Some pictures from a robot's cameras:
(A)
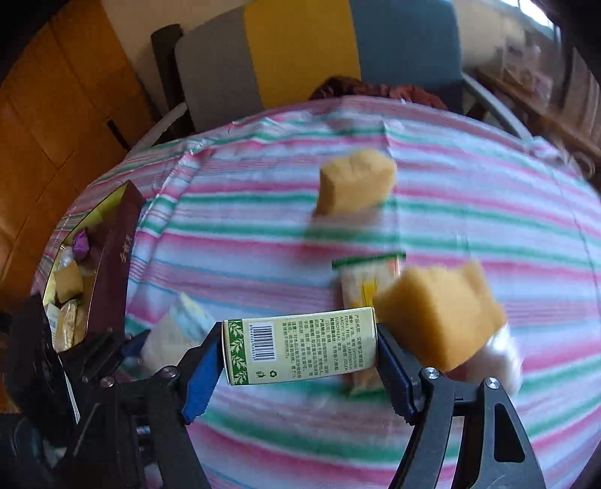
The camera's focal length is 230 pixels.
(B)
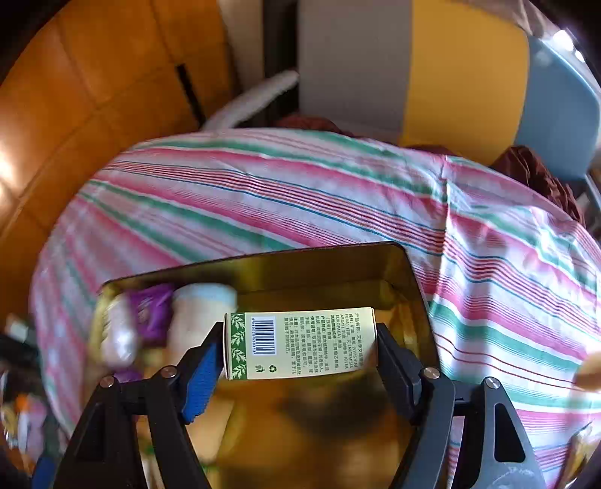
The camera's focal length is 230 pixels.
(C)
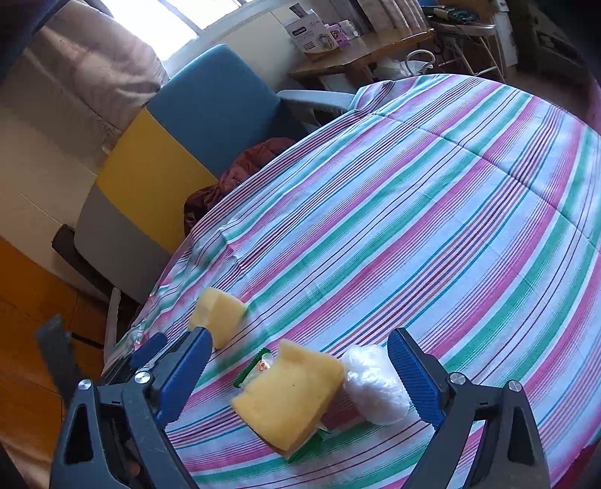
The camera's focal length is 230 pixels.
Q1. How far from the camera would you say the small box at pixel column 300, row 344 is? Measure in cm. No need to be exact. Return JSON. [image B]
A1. {"estimate_cm": 10}

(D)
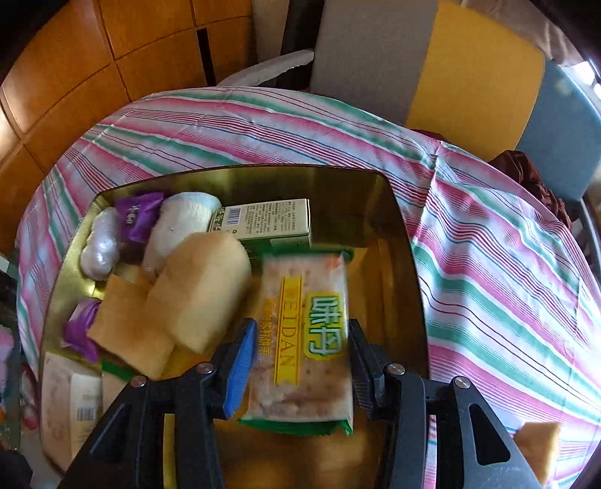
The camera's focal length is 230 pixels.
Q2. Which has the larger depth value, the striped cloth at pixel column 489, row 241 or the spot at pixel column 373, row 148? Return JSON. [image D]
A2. {"estimate": "spot at pixel column 373, row 148"}

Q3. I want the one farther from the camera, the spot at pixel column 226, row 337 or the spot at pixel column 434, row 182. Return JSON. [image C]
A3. {"estimate": "spot at pixel column 226, row 337"}

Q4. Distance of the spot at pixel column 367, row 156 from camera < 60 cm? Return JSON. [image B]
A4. {"estimate": true}

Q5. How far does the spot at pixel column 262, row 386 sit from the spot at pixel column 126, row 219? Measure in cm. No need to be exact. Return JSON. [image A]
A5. {"estimate_cm": 29}

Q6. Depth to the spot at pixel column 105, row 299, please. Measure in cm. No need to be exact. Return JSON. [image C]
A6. {"estimate_cm": 119}

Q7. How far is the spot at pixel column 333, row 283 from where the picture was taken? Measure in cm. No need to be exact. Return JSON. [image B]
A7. {"estimate_cm": 18}

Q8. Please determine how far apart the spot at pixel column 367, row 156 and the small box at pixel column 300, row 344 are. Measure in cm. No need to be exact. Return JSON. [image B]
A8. {"estimate_cm": 26}

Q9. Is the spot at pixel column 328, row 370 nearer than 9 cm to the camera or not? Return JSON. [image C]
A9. {"estimate": false}

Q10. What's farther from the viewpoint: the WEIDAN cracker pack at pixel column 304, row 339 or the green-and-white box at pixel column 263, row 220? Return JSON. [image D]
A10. {"estimate": "green-and-white box"}

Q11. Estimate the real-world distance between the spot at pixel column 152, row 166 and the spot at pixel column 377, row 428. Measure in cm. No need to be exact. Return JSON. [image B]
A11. {"estimate_cm": 53}

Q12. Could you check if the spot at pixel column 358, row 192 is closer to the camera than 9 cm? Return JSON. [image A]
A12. {"estimate": false}

